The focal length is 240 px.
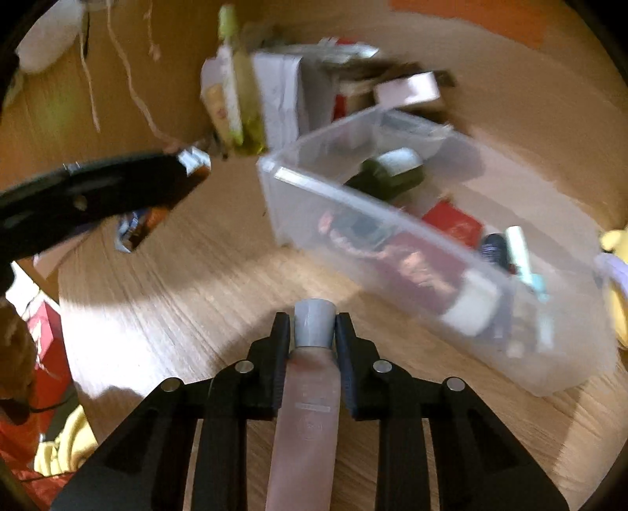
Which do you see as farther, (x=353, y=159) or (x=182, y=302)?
(x=353, y=159)

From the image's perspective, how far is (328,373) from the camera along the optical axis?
10.2cm

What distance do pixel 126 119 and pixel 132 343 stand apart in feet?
1.090

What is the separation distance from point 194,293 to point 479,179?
27.6 cm

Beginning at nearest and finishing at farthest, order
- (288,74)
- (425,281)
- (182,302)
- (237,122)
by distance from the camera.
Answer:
1. (425,281)
2. (182,302)
3. (288,74)
4. (237,122)

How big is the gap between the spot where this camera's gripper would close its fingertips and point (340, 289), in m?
0.048

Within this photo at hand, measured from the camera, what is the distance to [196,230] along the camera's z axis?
217mm

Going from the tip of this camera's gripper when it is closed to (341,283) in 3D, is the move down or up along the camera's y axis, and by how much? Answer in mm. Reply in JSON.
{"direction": "up", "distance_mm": 20}

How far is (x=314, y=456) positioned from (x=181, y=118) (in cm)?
46.3

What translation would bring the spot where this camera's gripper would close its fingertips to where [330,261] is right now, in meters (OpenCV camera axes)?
(0.014, -0.036, 0.043)

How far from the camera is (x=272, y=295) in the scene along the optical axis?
0.169m

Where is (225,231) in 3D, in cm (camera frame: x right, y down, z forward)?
(-7.7, -2.7, 21.3)

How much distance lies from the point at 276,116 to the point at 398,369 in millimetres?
282

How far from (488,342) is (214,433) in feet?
0.477

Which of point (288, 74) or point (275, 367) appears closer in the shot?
point (275, 367)

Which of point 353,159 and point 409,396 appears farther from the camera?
point 353,159

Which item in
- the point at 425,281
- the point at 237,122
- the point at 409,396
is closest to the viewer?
the point at 409,396

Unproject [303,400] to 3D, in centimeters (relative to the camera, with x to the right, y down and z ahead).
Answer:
(-0.3, 6.1, 9.3)

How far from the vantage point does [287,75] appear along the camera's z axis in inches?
7.68

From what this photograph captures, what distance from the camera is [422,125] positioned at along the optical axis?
19.2 cm

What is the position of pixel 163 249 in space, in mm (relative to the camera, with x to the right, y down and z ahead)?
(-141, -11, 205)

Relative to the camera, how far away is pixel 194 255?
0.647ft

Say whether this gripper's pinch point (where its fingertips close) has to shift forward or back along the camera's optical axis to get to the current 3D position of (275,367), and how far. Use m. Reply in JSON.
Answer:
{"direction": "back", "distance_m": 0.050}

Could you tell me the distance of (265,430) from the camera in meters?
0.111

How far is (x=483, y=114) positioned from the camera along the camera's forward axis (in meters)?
0.207

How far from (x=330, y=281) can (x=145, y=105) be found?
1.254 ft

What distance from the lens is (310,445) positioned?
3.27 inches
